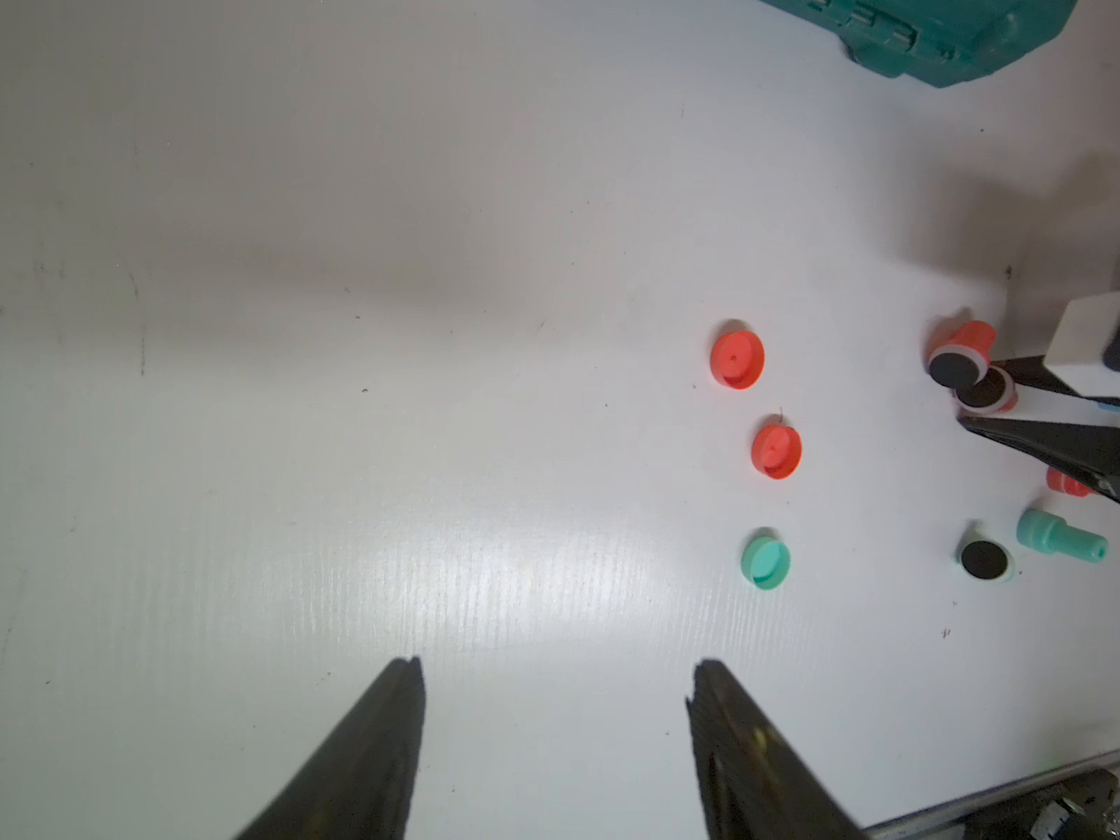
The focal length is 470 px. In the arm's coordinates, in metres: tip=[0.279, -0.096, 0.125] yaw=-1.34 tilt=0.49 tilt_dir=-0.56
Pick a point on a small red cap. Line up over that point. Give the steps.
Small red cap: pixel (739, 351)
Spot straight below the gripper: (463, 511)
Offset right in the image ≈ 0.135 m
Offset up in the image ≈ 0.063 m
Image right, in the arm's axes = (cos(yaw), sin(yaw)) = (cos(-1.34), sin(-1.34)) = (0.229, -0.973)
Image up, in the arm's axes = (-sin(yaw), cos(yaw)) = (0.973, 0.229)
Move = offset right × image right + offset up × image up = 0.135 × (0.229, -0.973) + 0.063 × (0.973, 0.229) = (0.092, -0.117) m
Target = tip + move = (0.279, -0.096) + (0.092, -0.117) = (0.371, -0.213) m
Distance to move = √(0.092² + (-0.117)²) = 0.149 m
Lined up already (within 0.02 m)? 0.149 ≥ 0.02, so no
